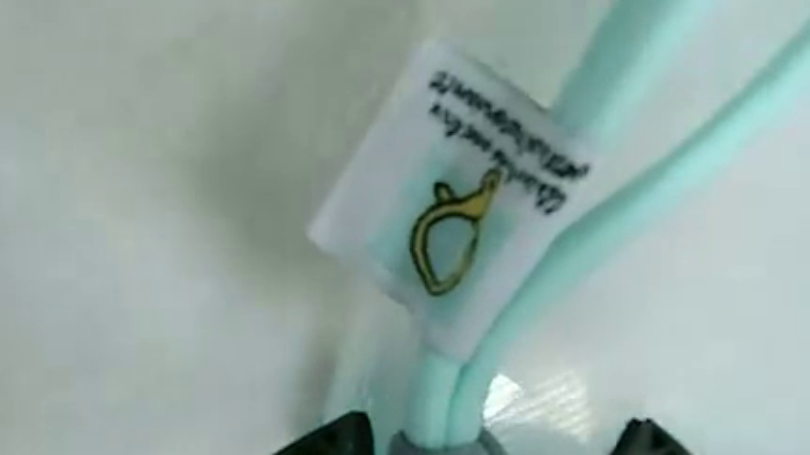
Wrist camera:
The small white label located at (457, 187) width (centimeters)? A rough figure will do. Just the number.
3

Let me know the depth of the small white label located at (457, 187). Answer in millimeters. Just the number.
109

